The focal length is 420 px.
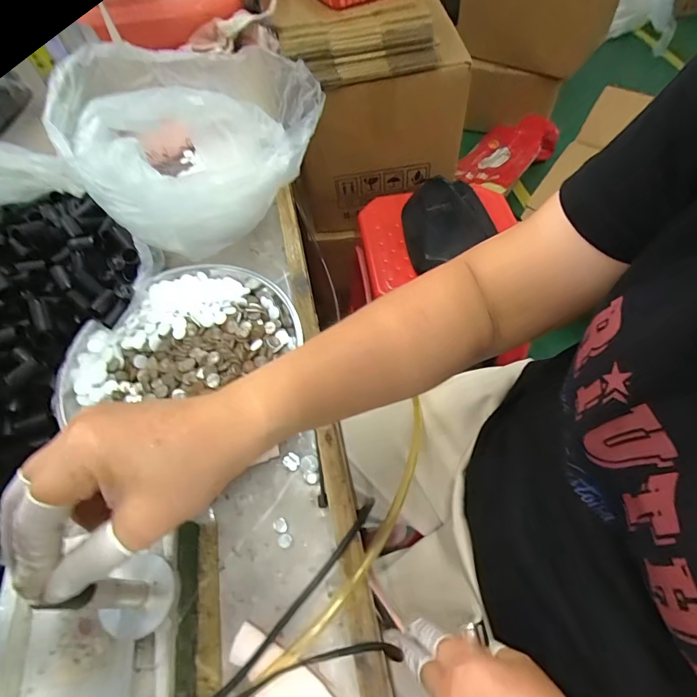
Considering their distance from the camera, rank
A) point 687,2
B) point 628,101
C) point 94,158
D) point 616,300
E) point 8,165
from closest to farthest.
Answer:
point 616,300, point 94,158, point 8,165, point 628,101, point 687,2

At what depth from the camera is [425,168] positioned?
0.858 meters

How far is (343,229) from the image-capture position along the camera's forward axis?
961 mm

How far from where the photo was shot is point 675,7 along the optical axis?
1.748m

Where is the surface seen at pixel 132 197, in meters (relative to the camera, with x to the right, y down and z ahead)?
(-0.213, -0.149, 0.415)

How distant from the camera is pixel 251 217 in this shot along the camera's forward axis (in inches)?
19.38

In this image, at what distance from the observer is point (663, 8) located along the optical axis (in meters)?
1.731

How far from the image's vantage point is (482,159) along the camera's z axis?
1.455 metres

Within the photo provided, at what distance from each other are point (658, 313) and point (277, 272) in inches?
15.09

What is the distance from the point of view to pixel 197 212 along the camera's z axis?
444 millimetres

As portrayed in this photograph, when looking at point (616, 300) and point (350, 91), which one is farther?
point (350, 91)

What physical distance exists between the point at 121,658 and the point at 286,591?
0.113 m

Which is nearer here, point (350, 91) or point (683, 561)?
point (683, 561)

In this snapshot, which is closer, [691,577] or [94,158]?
[691,577]

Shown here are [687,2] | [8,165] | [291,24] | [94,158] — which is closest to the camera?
[94,158]

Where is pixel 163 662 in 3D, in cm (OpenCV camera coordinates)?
(-11.9, 20.3, 27.1)

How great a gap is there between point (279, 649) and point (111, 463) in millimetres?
203

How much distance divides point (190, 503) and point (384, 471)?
0.314 meters

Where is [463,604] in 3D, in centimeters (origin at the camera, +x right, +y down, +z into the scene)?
(10.4, 23.0, 37.7)

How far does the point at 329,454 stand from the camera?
1.165 ft

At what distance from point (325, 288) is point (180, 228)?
58.4cm

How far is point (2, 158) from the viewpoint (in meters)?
0.467

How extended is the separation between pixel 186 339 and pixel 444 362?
0.830ft
